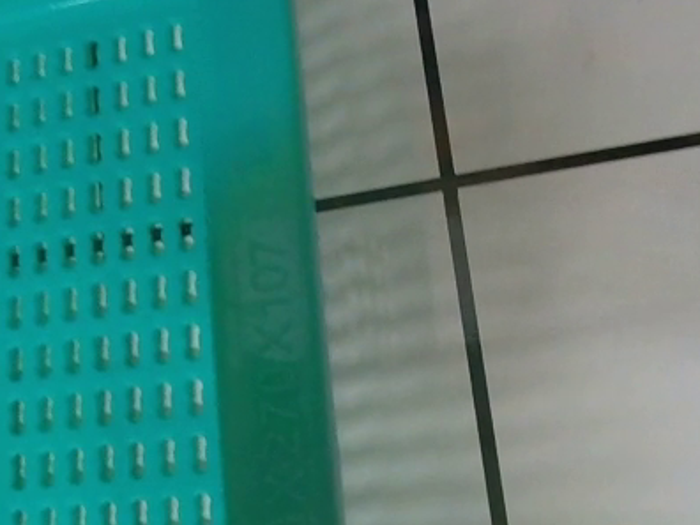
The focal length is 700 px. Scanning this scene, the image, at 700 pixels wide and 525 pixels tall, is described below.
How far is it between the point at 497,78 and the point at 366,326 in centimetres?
7.6

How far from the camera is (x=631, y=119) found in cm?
18.3

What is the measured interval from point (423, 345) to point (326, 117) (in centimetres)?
7.0

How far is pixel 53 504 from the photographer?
0.187 meters

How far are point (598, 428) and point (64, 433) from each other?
14.2cm

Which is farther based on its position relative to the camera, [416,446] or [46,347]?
[46,347]

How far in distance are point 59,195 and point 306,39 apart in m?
0.085

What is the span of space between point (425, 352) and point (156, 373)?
0.241 ft

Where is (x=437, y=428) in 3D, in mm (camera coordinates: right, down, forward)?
(22, 42, 175)

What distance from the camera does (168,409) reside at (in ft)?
0.618

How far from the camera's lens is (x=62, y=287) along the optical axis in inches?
7.88

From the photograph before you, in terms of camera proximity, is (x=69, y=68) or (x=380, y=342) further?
(x=69, y=68)

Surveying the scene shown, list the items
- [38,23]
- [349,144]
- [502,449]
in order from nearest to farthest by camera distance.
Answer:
[502,449], [349,144], [38,23]

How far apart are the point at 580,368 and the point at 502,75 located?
8.1cm

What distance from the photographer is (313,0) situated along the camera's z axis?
0.207 metres

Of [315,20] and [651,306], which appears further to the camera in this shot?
[315,20]

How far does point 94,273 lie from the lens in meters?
0.199

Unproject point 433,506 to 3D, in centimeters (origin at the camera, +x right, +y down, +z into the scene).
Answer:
(2.1, 6.1, 17.1)

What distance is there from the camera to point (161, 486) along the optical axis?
0.600ft

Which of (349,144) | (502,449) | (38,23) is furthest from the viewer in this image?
(38,23)

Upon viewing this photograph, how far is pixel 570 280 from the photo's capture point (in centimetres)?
17.7

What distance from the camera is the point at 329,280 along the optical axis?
0.621 feet

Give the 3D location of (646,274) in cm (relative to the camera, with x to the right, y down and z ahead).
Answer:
(7.4, 0.3, 17.4)
